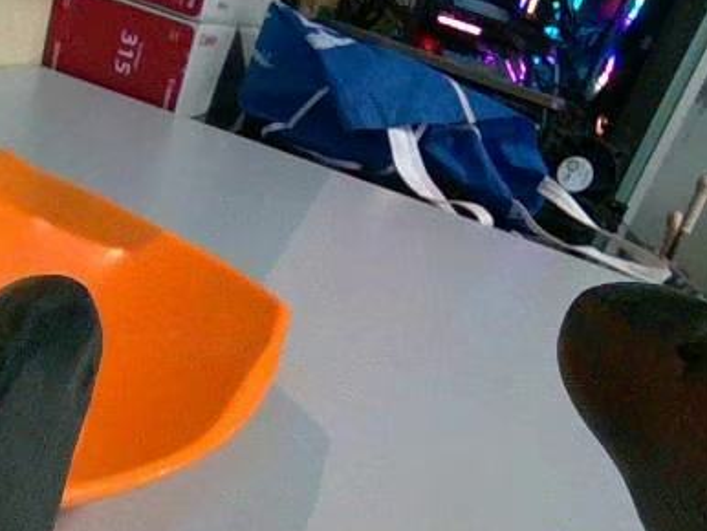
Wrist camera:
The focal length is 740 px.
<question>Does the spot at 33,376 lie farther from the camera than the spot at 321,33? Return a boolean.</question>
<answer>False</answer>
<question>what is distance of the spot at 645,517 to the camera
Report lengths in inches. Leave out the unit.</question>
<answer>3.6</answer>
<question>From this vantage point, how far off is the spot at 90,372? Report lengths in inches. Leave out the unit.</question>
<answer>3.8</answer>
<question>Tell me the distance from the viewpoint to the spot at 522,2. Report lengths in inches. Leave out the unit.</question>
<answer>47.8</answer>
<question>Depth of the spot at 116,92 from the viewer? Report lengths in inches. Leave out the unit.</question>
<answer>30.0</answer>
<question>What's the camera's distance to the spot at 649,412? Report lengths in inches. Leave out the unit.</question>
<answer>3.5</answer>
